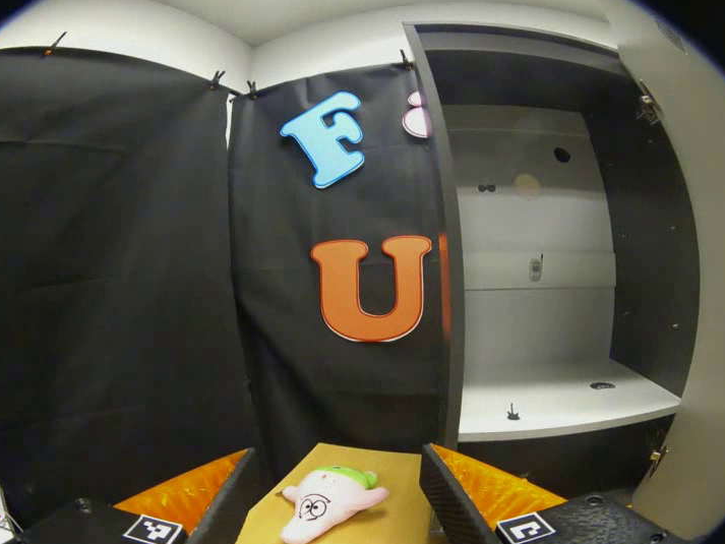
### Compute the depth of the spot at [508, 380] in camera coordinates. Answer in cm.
43.3 cm.

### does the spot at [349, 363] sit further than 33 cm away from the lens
Yes.

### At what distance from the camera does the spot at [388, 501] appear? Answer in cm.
50.6 cm.

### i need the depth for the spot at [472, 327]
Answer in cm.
53.8 cm.

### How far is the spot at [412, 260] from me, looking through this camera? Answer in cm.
75.9 cm.

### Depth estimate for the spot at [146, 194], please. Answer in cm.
66.5 cm.

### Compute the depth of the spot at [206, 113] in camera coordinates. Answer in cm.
79.9 cm.

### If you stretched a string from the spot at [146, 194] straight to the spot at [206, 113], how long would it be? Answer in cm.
36.2 cm.

